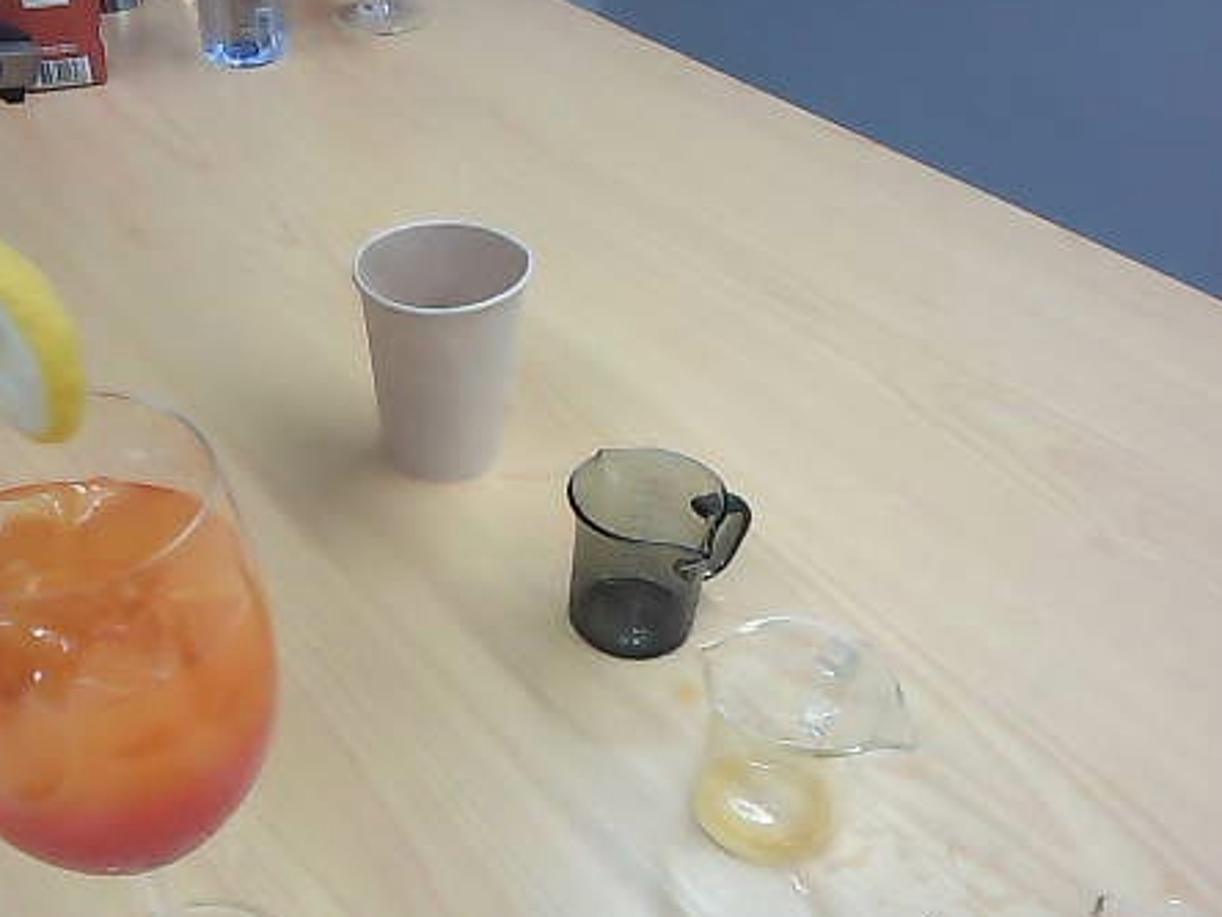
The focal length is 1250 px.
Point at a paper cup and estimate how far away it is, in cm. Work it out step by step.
Pixel: (444, 282)
Edge pixels: (406, 472), (451, 220)
Size in the image = sqrt((451 - 406)^2 + (472 - 220)^2) = 256 px
Real size ≈ 11.0 cm
Distance from the camera = focal length * real size / size in the image = 1250 * 11.0 / 256 = 53.7 cm
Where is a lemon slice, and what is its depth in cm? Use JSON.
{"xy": [4, 345], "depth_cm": 23.4}
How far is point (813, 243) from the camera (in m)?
0.72
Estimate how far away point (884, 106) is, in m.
0.81
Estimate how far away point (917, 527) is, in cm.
54.0
